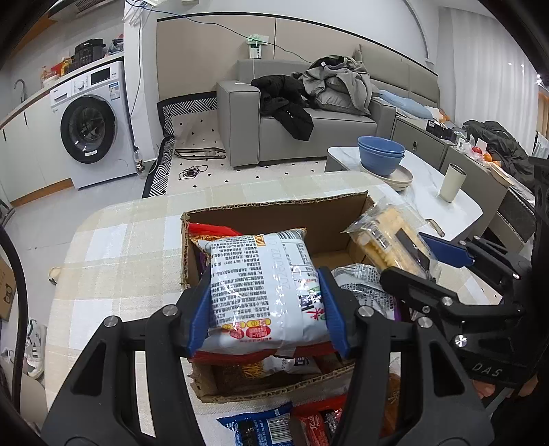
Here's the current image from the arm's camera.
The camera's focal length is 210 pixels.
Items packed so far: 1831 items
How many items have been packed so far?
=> So far, 1831 items have been packed.
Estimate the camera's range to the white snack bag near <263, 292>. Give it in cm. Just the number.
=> 10.0
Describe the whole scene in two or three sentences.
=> A cardboard box with packaged goods inside sits on a table with a pale checked cover, and a black gripper is holding a white printed package at the box. More packets lie in front of the box, and a clear pack is held up at its right side. Behind are a grey sofa with clothes on it, a white front-loading washing machine and a small white table with blue bowls.
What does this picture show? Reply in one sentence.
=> A black gripper with blue fingertips holds a packaged item over an open cardboard box on a table in a living space.
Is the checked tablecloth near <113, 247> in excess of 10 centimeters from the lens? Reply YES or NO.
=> YES
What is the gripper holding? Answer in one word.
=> Package
